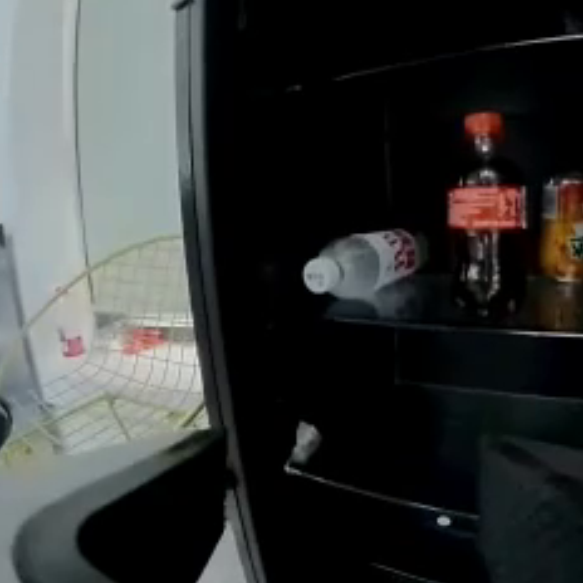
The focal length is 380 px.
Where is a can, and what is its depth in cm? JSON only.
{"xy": [569, 194], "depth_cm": 36.3}
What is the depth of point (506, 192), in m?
0.26
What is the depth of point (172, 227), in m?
0.98
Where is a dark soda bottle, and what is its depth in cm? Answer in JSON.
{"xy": [491, 194], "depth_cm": 26.5}
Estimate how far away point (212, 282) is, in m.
0.27
